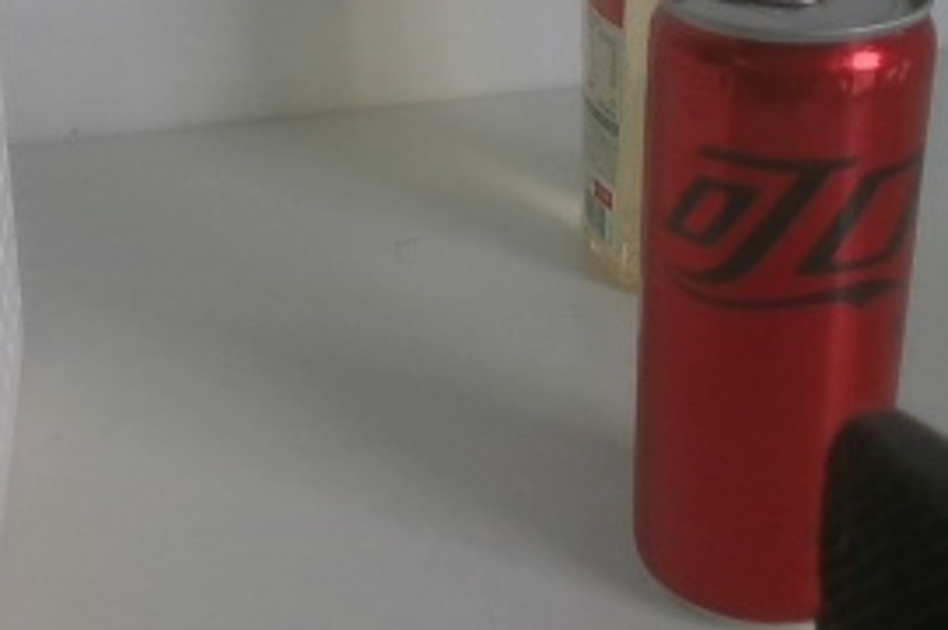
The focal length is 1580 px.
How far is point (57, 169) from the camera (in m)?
0.62
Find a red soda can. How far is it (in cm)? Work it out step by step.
Position in the image: (788, 47)
Endpoints: (644, 271), (905, 292)
Span in the image = sqrt((905 - 644)**2 + (292 - 271)**2) = 262 px
Actual span ~ 5.2 cm
Depth = focal length * actual span / span in the image = 1580 * 5.2 / 262 = 31.4 cm
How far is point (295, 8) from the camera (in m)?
0.63
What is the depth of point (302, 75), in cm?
64.3
